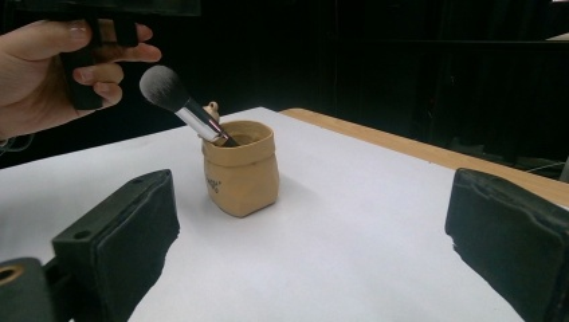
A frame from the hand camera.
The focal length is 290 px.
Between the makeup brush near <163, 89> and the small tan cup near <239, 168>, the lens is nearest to the makeup brush.
